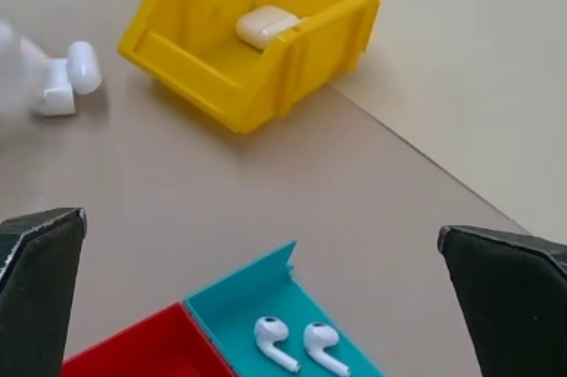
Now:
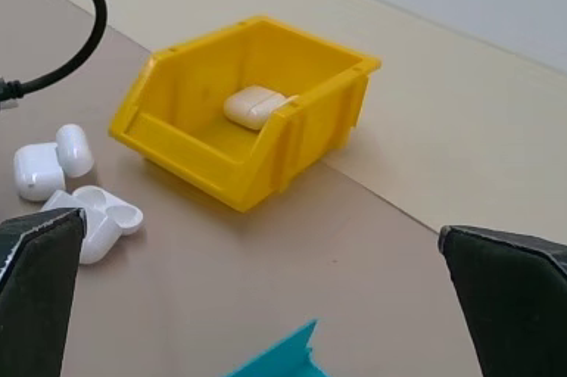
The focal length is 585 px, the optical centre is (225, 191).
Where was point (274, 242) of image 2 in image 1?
[271, 164]
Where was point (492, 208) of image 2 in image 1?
[495, 140]
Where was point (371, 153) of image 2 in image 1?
[380, 79]
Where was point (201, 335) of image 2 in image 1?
[190, 248]
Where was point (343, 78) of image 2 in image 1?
[354, 2]
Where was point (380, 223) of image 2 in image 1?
[378, 150]
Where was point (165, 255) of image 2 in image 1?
[164, 172]
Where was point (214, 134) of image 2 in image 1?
[224, 54]
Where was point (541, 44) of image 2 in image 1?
out of view
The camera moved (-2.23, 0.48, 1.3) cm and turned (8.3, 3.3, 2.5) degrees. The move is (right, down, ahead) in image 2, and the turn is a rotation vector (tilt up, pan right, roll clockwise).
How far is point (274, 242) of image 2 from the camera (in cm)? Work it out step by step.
Same point in image 1: (271, 164)
Lens distortion: small
Without the rotation = (271, 164) rotated by (-8.3, -3.3, -2.5) degrees = (238, 248)
Disparity in x = 238 - 274 = -36 px
Pixels from centre = 238 - 225 = 13 px
Depth = (focal length · move right - pixels from centre · move ahead) / disparity = (585 · (-2.23) - 13 · 1.3) / (-36) = (-1304.55 - 16.9) / (-36) = -1321.45 / (-36) = 36.7 cm
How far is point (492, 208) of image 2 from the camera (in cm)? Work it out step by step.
Same point in image 1: (495, 140)
Lens distortion: small
Without the rotation = (495, 140) rotated by (-8.3, -3.3, -2.5) degrees = (454, 214)
Disparity in x = 454 - 492 = -38 px
Pixels from centre = 454 - 225 = 229 px
Depth = (focal length · move right - pixels from centre · move ahead) / disparity = (585 · (-2.23) - 229 · 1.3) / (-38) = (-1304.55 - 297.7) / (-38) = -1602.25 / (-38) = 42.2 cm
